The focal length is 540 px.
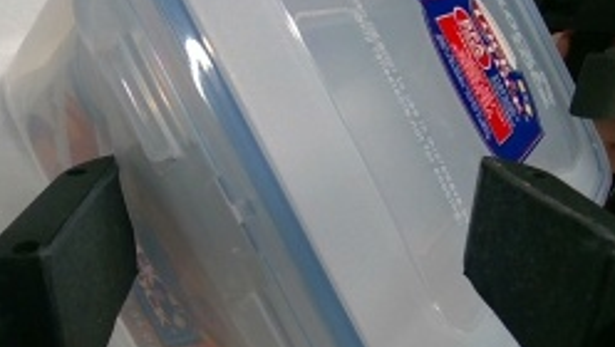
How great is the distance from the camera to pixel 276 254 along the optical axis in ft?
0.273

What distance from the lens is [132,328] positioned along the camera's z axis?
11.4 centimetres

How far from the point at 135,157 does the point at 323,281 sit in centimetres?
3.7

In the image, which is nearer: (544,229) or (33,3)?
(544,229)

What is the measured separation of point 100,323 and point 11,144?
2.44 inches

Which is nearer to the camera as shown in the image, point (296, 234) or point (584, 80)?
point (296, 234)

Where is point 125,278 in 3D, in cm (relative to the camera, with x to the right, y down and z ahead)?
(-3.3, 1.9, 9.4)

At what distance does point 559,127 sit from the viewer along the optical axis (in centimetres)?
19.2

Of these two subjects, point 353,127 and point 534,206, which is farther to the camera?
point 353,127

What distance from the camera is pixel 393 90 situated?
136 millimetres

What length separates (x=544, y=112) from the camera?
187 mm

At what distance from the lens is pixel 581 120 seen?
20.8 cm

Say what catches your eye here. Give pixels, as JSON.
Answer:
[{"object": "container", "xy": [336, 157]}]

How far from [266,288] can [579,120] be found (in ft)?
0.546

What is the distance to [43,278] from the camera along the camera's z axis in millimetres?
66

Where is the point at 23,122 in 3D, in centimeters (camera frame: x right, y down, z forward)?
(-6.6, -1.2, 12.1)

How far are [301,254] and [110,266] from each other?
3.2 centimetres

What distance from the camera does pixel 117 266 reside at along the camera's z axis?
0.090 meters
